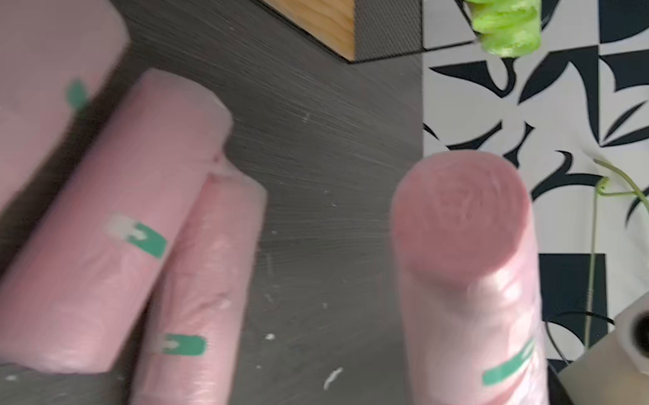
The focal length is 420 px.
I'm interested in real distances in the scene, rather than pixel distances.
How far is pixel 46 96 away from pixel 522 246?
19.3 centimetres

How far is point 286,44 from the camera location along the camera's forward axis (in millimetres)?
406

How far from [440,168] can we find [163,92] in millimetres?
175

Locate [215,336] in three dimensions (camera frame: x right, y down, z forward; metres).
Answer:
(-0.059, 0.074, 0.268)

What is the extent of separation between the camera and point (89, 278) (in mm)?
215

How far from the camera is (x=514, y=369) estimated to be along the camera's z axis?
13.4cm

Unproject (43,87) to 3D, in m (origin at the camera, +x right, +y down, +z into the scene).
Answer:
(-0.106, -0.042, 0.201)

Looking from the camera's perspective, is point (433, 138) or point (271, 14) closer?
point (271, 14)

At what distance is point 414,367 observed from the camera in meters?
0.147

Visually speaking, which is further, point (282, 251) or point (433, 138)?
point (433, 138)

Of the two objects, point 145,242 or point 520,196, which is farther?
point 145,242

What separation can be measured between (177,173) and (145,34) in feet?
0.305

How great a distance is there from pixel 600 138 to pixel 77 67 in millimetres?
689

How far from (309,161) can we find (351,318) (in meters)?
0.177

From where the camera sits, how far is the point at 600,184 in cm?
61.0

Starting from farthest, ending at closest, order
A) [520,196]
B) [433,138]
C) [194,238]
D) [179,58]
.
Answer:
[433,138] → [179,58] → [194,238] → [520,196]

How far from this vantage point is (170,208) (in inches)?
9.79

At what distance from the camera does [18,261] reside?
21.6cm

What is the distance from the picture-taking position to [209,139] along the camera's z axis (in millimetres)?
271

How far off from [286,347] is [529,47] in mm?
343

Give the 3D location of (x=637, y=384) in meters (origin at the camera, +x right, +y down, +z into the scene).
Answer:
(0.155, 0.086, 0.178)

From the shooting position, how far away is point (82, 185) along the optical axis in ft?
0.734

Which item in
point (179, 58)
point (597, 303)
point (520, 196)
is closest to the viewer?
point (520, 196)
